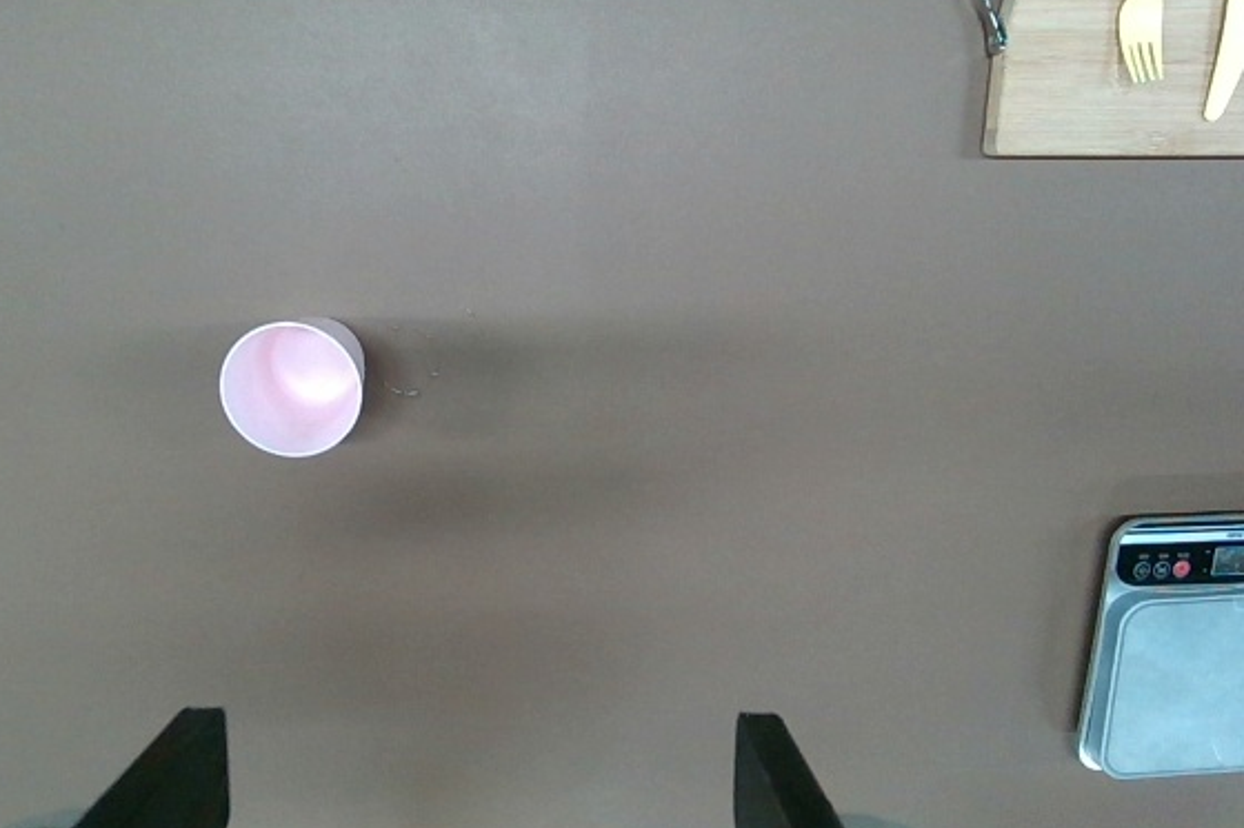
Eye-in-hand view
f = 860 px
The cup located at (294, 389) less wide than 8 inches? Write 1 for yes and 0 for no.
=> 1
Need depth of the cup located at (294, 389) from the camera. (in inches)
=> 21.1
